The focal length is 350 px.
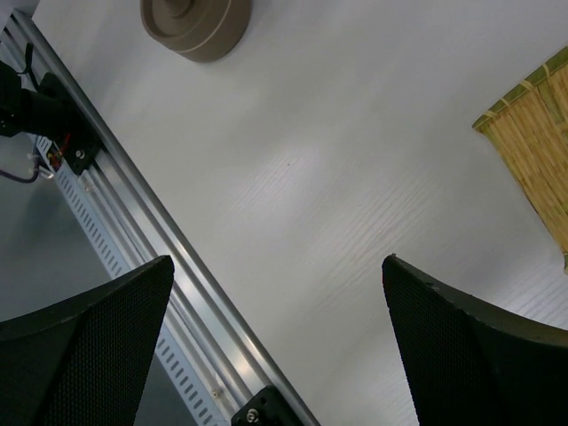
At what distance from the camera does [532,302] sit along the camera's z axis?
260mm

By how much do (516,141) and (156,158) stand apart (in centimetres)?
39.7

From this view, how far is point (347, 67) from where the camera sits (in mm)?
338

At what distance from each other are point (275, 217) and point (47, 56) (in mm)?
535

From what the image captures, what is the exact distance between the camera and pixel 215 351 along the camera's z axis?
0.40 m

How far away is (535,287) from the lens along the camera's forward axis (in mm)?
259

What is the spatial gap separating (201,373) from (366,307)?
0.22 m

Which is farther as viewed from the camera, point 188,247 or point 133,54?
point 133,54

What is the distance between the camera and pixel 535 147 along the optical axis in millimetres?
244

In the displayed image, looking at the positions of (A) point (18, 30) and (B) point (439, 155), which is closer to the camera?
(B) point (439, 155)

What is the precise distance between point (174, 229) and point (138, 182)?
0.10 m

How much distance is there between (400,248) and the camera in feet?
1.01

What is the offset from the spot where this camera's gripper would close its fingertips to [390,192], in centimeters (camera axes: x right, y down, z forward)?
(10.0, -4.2, 16.5)

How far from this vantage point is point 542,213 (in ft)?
0.78

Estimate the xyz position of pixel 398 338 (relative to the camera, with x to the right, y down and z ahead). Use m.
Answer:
(0.044, 0.047, 0.132)

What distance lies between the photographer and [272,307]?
1.203 feet

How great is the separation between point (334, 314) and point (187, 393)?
21.9 centimetres

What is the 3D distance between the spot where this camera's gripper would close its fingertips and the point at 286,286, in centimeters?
21.7

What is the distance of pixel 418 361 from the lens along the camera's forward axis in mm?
113

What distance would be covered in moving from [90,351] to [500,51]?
336 millimetres

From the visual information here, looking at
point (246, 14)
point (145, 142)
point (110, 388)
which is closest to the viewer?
point (110, 388)

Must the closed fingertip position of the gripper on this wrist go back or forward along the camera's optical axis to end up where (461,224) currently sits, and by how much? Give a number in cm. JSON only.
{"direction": "forward", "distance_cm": 13.6}

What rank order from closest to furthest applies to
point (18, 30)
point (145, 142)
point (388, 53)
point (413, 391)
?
point (413, 391) < point (388, 53) < point (145, 142) < point (18, 30)

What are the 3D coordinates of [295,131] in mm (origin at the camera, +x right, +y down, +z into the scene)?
(13, -87, 362)

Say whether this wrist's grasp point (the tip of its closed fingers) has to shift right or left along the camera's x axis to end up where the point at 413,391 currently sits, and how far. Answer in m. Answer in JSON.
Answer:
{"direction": "right", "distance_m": 0.048}

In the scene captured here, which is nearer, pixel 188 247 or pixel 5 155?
pixel 188 247

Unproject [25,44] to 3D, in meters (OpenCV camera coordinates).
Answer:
(-0.475, -0.314, 0.632)
